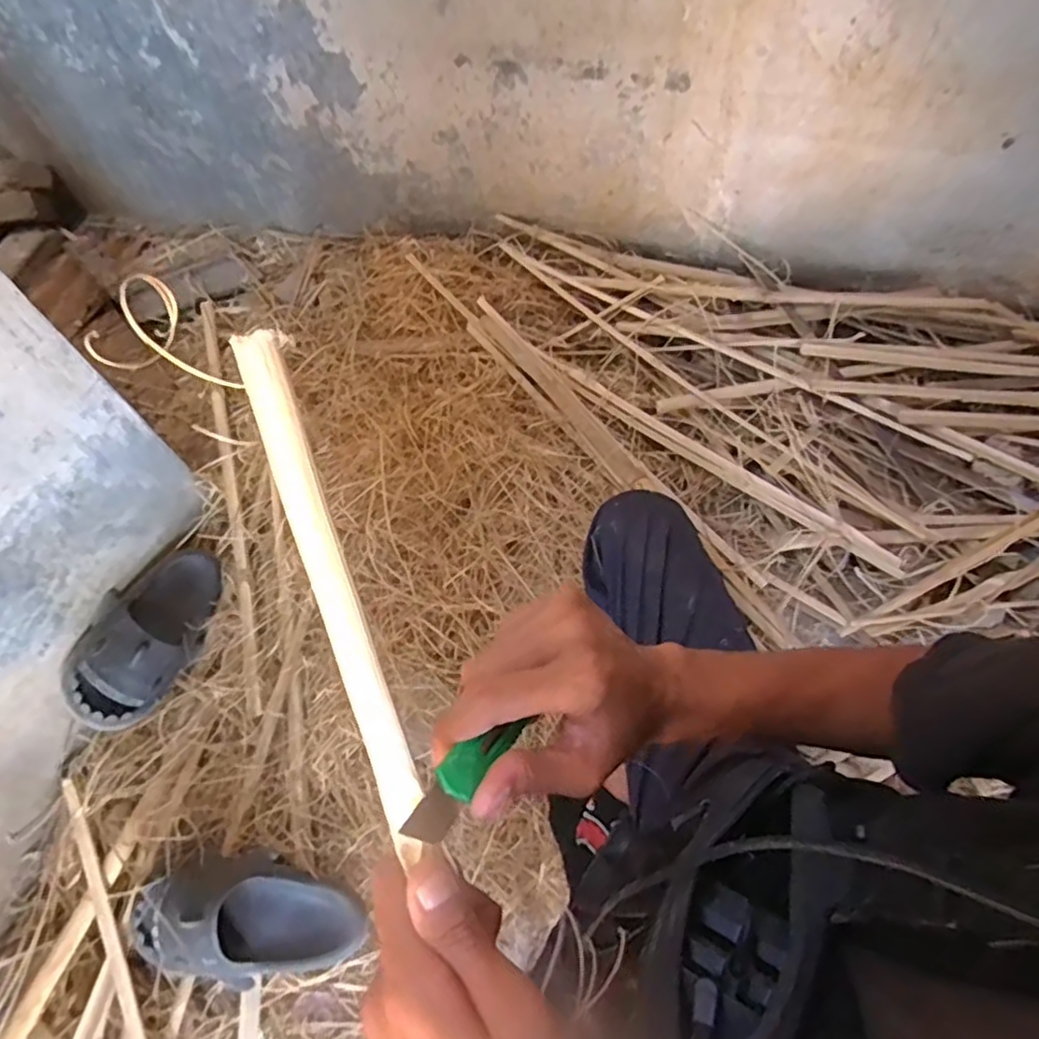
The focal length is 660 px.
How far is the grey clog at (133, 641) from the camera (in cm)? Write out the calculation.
Edges: (209, 554), (79, 722)
Actual size ≈ 30.9 cm
Size in pixels = √((209 - 79)² + (722 - 554)²) = 212 px
Distance = focal length × actual size / size in pixels = 660 × 30.9 / 212 = 96.2 cm
